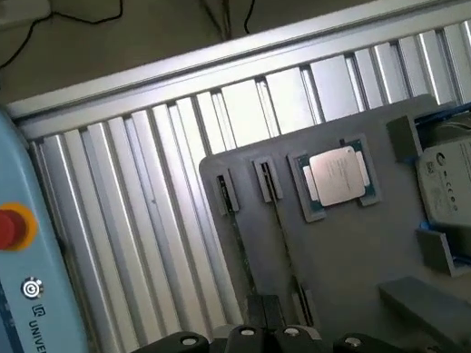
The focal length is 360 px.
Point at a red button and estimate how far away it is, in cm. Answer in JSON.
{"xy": [2, 229], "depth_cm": 25.2}
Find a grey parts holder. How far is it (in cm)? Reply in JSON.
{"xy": [348, 250], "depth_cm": 30.1}
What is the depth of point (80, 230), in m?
0.312
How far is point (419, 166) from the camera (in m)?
0.284
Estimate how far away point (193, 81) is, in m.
0.308
